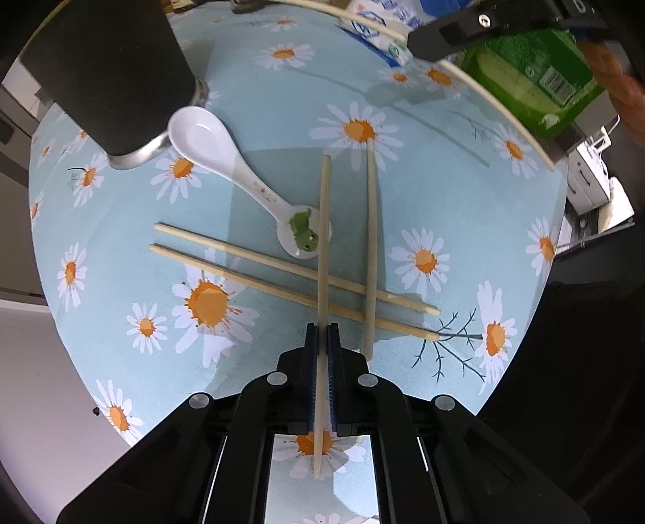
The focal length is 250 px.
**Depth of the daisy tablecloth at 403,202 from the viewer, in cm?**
Roughly 15.3 centimetres.

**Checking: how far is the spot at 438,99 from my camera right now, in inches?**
Approximately 6.8 inches.

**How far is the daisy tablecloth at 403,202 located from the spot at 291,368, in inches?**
Somewhere around 4.8 inches.

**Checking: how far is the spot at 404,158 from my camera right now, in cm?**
Roughly 15.9 centimetres from the viewpoint.

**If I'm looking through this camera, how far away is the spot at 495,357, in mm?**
136 millimetres or so.

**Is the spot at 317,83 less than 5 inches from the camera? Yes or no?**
No.

